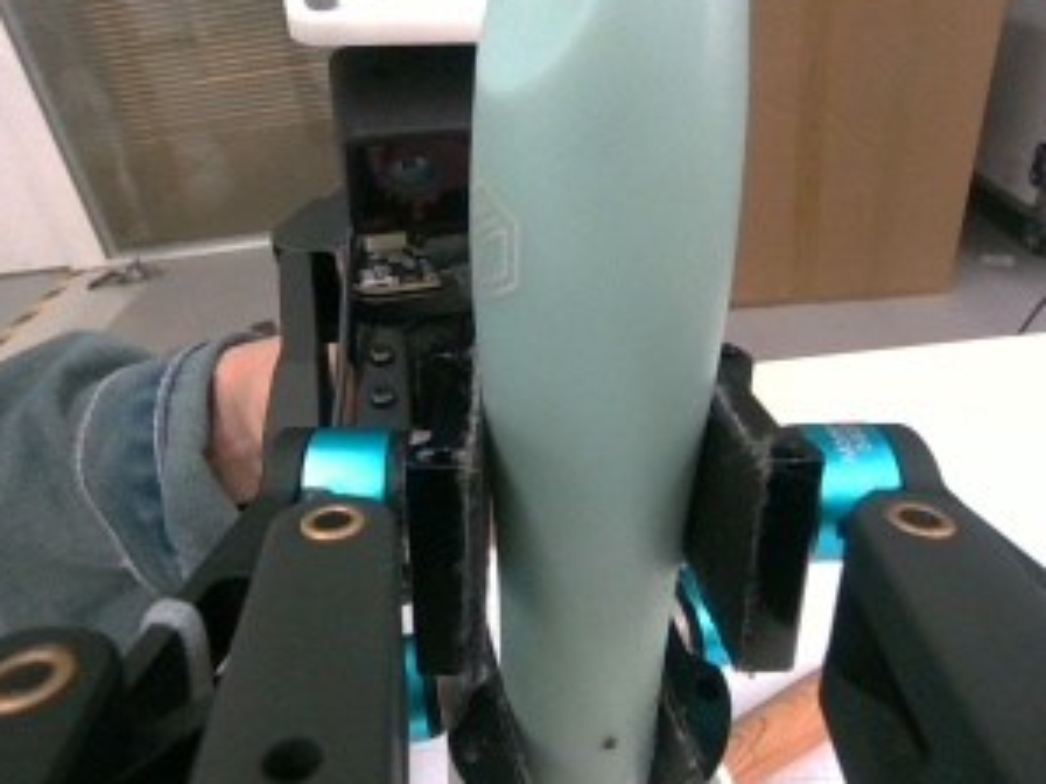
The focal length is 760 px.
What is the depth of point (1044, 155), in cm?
176.4
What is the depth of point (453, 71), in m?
0.138
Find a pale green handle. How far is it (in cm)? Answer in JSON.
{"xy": [610, 92], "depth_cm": 6.7}
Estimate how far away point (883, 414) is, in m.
0.479
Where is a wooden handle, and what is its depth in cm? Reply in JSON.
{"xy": [781, 729], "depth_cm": 28.9}
